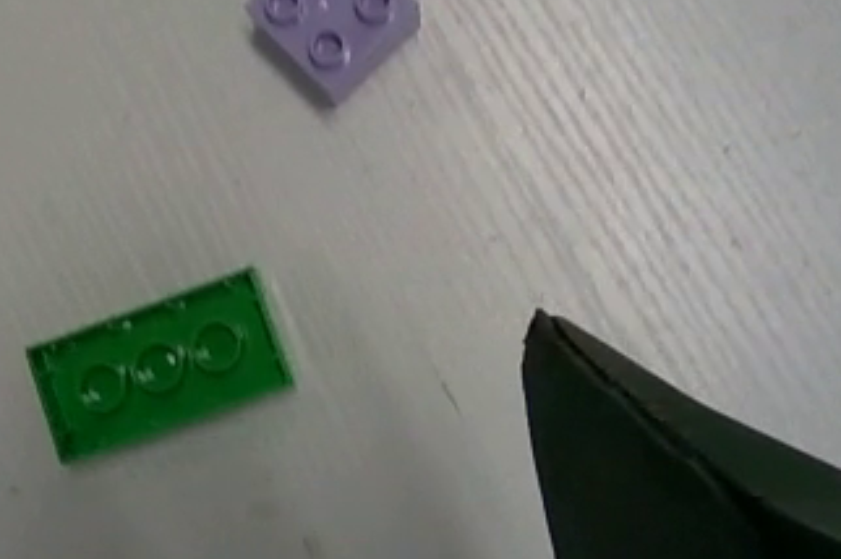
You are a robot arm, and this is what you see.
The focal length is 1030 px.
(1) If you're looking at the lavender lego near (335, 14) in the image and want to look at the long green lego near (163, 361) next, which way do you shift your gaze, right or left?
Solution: left
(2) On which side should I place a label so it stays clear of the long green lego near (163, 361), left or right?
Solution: right
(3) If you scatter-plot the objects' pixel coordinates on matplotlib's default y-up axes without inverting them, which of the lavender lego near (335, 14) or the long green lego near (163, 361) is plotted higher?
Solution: the long green lego
